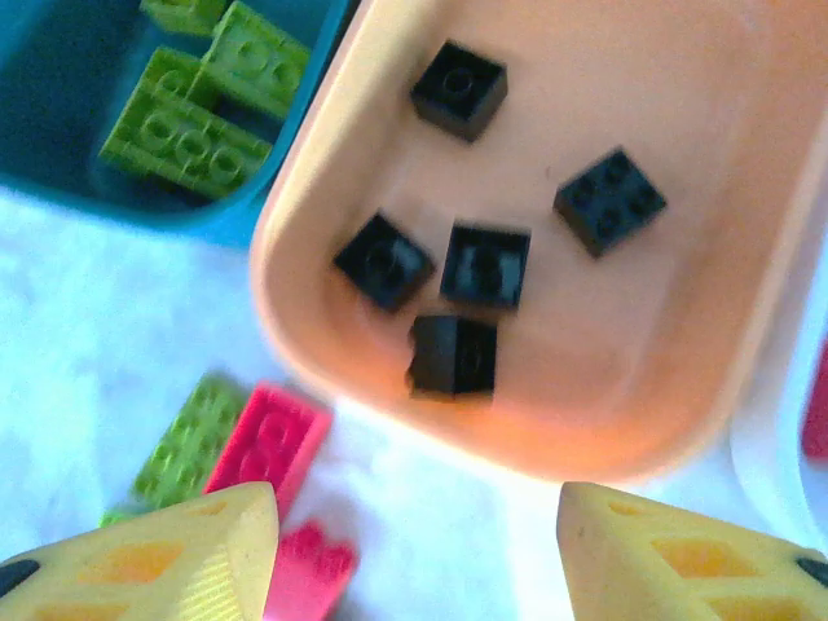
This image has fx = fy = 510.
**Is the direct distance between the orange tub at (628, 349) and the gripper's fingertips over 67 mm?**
Yes

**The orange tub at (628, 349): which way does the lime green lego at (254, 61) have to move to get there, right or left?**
right

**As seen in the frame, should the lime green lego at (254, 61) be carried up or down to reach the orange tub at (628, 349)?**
down

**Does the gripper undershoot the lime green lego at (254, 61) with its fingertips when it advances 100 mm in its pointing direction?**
Yes

